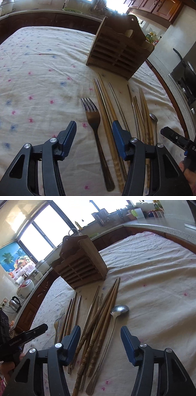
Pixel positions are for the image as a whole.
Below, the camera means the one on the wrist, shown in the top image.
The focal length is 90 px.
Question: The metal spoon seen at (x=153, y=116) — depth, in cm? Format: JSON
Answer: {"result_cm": 22.2}

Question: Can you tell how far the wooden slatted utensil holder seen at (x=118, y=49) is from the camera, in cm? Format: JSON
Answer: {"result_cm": 20.2}

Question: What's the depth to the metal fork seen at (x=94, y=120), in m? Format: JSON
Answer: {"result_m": 0.149}

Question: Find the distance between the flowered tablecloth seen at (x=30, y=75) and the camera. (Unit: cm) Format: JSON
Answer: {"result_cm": 14.6}

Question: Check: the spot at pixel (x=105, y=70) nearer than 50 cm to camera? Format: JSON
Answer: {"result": true}

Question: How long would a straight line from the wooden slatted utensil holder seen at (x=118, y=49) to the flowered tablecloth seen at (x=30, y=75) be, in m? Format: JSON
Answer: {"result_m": 0.204}

